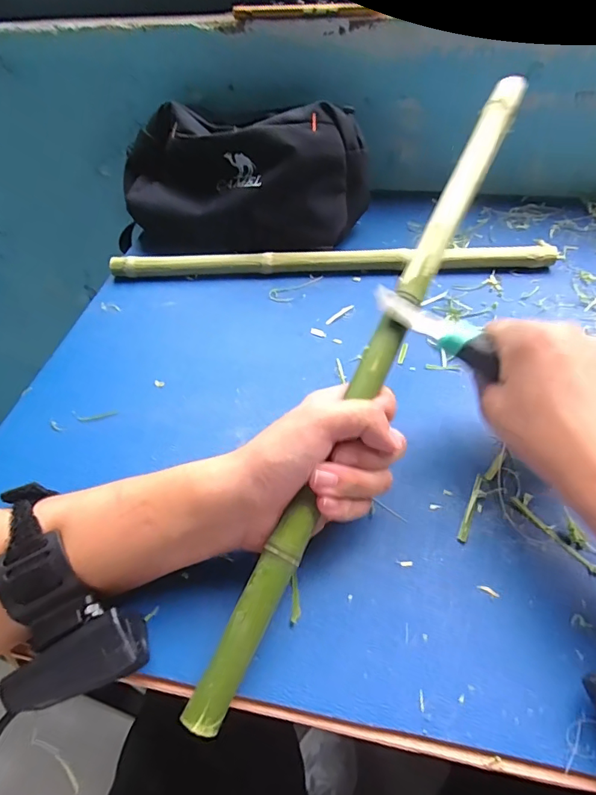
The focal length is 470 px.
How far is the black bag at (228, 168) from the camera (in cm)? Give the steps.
Edges: (123, 180), (369, 180)
Real size ≈ 27.6 cm
Apparent size = 369 - 123 = 246 px
Depth = focal length · real size / apparent size = 470 · 27.6 / 246 = 52.7 cm
